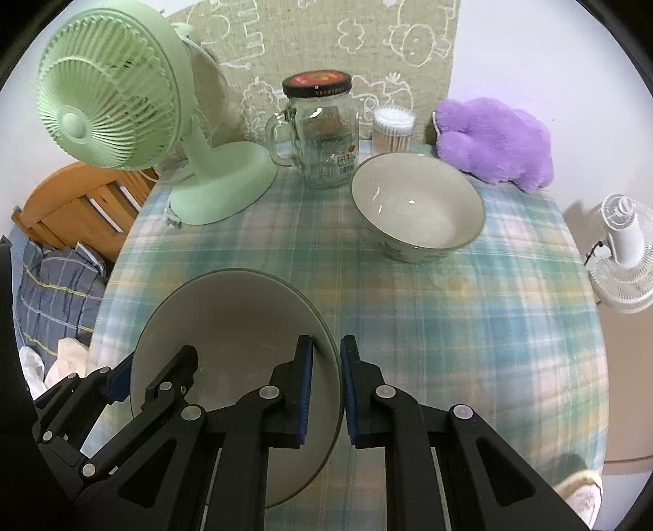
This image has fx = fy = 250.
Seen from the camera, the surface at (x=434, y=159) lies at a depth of 22.3 centimetres.
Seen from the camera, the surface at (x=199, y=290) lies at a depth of 13.4 centimetres.
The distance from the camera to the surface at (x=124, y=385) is 10.6 centimetres.
